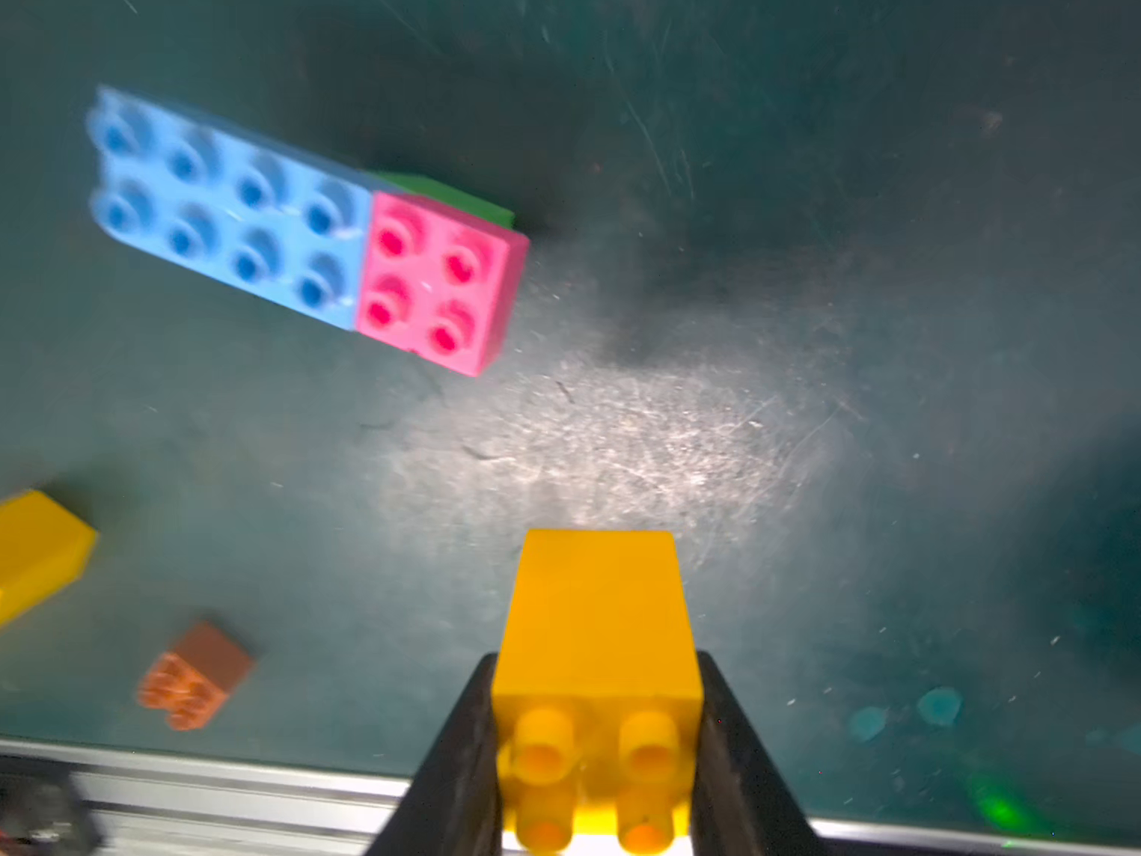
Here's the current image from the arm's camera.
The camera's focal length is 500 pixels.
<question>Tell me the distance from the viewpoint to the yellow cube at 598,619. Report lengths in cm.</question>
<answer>Roughly 8.9 cm</answer>
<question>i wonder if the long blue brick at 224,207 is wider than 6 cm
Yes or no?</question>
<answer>No</answer>
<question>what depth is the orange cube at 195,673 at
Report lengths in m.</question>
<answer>Roughly 0.231 m</answer>
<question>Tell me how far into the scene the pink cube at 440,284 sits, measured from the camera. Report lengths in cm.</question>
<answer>Roughly 11.6 cm</answer>
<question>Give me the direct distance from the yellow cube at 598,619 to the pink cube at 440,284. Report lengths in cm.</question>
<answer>Roughly 7.5 cm</answer>
